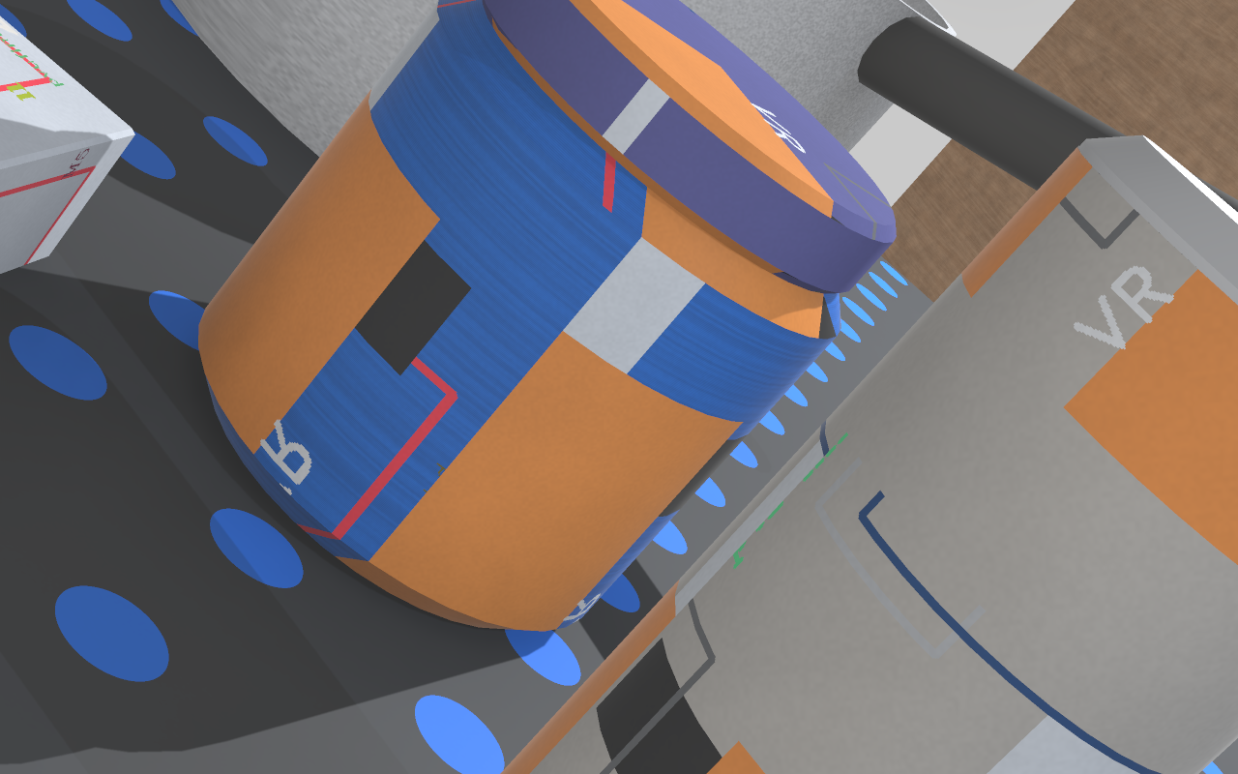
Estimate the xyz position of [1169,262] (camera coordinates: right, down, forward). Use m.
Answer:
(0.049, -0.011, 0.162)

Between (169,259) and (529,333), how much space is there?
0.098 meters

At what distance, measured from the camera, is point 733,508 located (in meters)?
0.443

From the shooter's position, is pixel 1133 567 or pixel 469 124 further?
pixel 469 124

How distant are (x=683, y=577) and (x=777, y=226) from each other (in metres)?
0.087

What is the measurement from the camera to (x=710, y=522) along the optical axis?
1.393 feet

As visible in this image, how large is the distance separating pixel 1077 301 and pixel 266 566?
152mm

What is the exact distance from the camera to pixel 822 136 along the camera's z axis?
32.2 cm

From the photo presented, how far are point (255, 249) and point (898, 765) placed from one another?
0.172 m

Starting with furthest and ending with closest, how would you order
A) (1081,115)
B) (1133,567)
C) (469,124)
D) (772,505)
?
(1081,115), (469,124), (772,505), (1133,567)

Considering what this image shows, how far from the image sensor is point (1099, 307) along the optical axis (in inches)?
6.51

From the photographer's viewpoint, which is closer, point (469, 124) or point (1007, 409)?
point (1007, 409)

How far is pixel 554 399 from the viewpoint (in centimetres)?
27.7

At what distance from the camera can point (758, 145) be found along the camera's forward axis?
0.270m

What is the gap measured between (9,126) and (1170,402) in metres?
0.180

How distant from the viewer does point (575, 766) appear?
0.194 metres

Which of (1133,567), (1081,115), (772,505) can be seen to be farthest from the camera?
(1081,115)

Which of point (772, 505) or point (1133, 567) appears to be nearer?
point (1133, 567)

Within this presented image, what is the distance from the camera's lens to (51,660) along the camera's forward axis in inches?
8.95

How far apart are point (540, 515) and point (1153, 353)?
14.2 centimetres

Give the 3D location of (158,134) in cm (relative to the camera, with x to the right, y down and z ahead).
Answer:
(-9.7, -5.3, 38.2)

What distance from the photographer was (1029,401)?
168mm

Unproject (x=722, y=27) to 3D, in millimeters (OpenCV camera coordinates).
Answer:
(24, -85, 427)
